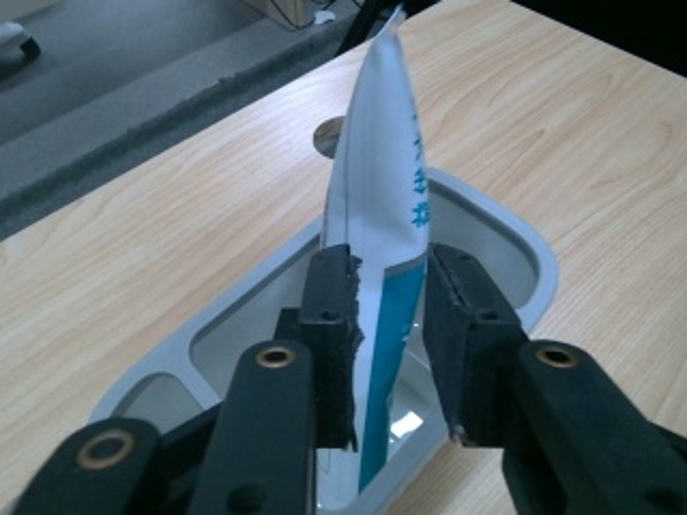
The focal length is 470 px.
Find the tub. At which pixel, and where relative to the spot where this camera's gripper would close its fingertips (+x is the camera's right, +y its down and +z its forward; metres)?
(518, 243), offset (0.052, -0.012, 0.049)

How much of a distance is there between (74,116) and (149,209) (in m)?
1.265

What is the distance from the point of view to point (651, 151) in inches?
13.08

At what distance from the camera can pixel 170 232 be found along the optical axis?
31.0cm

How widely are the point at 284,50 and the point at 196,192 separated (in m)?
1.321

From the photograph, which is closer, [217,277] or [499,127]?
[217,277]

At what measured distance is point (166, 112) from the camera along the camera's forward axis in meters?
1.340

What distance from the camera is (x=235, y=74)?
1428mm

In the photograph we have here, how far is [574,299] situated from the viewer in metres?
0.269

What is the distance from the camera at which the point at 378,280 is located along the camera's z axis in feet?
0.320

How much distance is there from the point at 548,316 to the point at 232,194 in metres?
0.218

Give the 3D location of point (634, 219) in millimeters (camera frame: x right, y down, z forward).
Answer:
(187, -24, 299)

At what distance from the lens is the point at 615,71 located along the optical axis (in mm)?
385

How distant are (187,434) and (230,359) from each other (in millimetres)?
97

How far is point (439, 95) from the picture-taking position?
377mm

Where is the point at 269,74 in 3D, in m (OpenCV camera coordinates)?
(-0.228, -0.563, 1.427)

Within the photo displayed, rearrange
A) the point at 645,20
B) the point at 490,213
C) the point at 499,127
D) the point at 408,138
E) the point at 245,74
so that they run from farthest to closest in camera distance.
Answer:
the point at 245,74 > the point at 645,20 > the point at 499,127 > the point at 490,213 > the point at 408,138

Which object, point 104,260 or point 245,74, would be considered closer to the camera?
point 104,260

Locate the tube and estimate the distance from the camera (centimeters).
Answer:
(381,202), 10.0 centimeters
